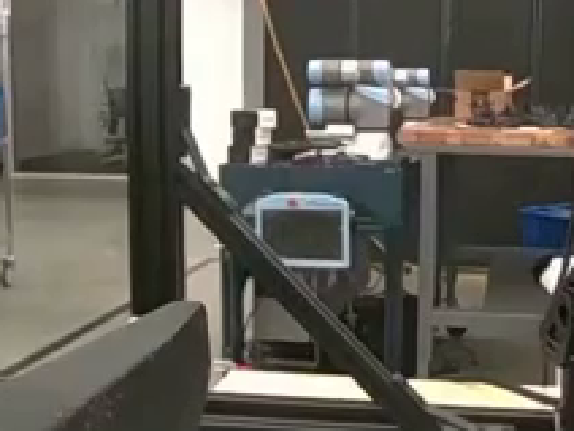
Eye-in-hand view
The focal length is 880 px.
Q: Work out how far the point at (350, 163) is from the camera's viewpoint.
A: About 246.4 centimetres.
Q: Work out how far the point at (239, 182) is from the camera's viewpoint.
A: About 250.4 centimetres.
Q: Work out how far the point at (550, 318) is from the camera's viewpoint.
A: About 67.8 centimetres.
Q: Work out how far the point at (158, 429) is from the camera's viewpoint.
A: About 9.5 centimetres.
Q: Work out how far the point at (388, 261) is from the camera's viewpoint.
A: About 253.5 centimetres.
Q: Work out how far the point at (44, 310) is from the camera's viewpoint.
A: About 355.9 centimetres.
